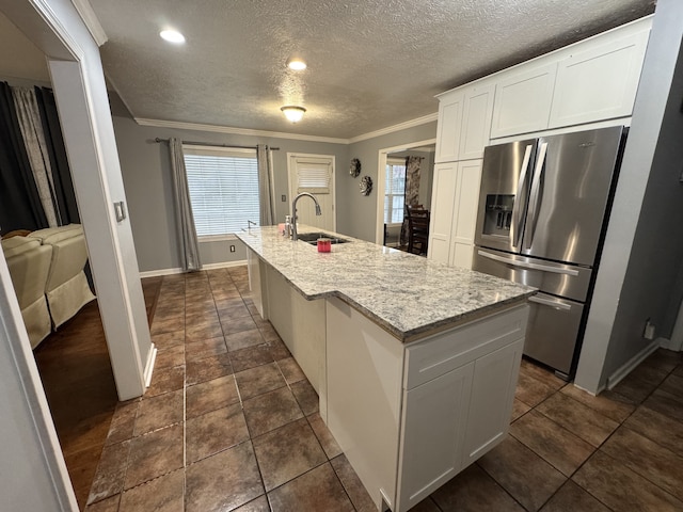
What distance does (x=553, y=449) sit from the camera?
4.84 feet

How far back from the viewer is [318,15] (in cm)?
169

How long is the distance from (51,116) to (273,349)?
3796mm

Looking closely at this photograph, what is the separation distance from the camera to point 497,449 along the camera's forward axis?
1479 millimetres

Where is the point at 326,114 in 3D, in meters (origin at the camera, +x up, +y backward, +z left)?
(1.95, -3.83, 0.21)

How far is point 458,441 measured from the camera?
117 centimetres

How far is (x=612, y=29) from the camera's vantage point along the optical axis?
1.70 meters

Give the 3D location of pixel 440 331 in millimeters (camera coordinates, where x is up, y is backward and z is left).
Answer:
(-271, -1000, -356)

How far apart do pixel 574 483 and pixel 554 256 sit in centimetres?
132

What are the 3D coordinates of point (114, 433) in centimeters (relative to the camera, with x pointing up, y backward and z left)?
(-101, -157, 129)

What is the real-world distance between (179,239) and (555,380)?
199 inches

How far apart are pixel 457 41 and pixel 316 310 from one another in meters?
2.13

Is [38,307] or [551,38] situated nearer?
[551,38]

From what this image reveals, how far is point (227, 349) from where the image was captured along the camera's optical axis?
2426mm

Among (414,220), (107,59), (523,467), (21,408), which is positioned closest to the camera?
(21,408)

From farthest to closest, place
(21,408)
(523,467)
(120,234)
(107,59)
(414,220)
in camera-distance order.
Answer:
(414,220)
(107,59)
(120,234)
(523,467)
(21,408)

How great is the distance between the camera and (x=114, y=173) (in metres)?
1.85

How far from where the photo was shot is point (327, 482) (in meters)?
1.31

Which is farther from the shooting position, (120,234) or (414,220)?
(414,220)

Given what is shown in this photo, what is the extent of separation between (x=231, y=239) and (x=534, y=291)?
15.6 feet

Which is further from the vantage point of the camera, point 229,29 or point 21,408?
point 229,29

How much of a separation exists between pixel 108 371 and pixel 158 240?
9.43 feet

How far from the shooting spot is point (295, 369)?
2143mm
